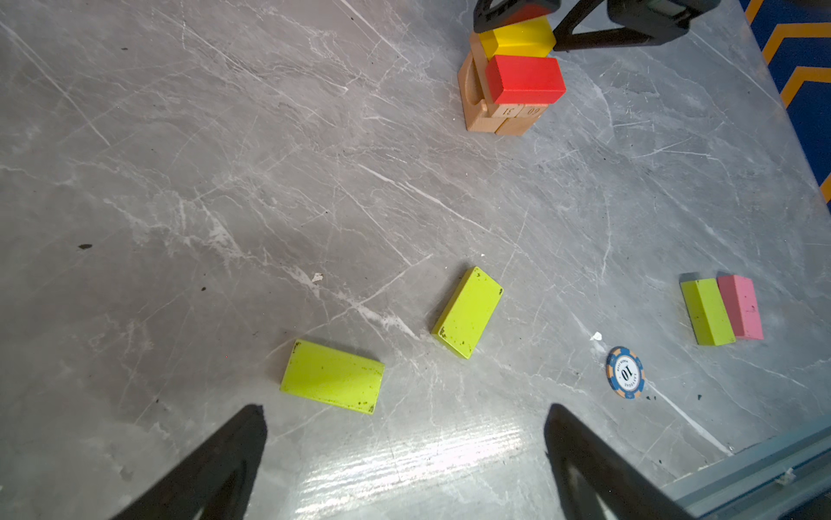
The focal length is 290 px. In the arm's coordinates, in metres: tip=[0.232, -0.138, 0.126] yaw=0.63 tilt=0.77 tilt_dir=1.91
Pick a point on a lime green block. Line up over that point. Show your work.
Lime green block: at (332, 376)
Where the gripper would land: (359, 382)
Error right in the picture ≈ -0.018 m
Error up in the picture ≈ 0.004 m
Picture right, in the arm's axes = (cos(yaw), sin(yaw)) = (cos(0.63), sin(0.63)) = (0.808, 0.589)
Picture up, in the arm's axes = (-sin(yaw), cos(yaw)) = (-0.589, 0.808)
Move = error right × picture right + error up × picture up = -0.018 × (0.808, 0.589) + 0.004 × (-0.589, 0.808) = (-0.017, -0.007) m
New position = tip + move = (0.232, -0.138) + (-0.017, -0.007) = (0.215, -0.145) m
Length of the move = √((-0.017)² + (-0.007)²) = 0.018 m
Lined up to begin with (within 0.02 m)? 0.018 < 0.02, so yes
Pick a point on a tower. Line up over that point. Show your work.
Tower: at (512, 90)
Where the gripper would land: (359, 382)
Error right in the picture ≈ 0.101 m
Error up in the picture ≈ 0.194 m
Picture right, in the arm's axes = (cos(yaw), sin(yaw)) = (cos(0.63), sin(0.63)) = (0.808, 0.589)
Picture up, in the arm's axes = (-sin(yaw), cos(yaw)) = (-0.589, 0.808)
Move = error right × picture right + error up × picture up = 0.101 × (0.808, 0.589) + 0.194 × (-0.589, 0.808) = (-0.033, 0.216) m
New position = tip + move = (0.232, -0.138) + (-0.033, 0.216) = (0.199, 0.078) m
Length of the move = √((-0.033)² + 0.216²) = 0.219 m
Lined up to begin with (within 0.02 m)? 0.219 ≥ 0.02, so no
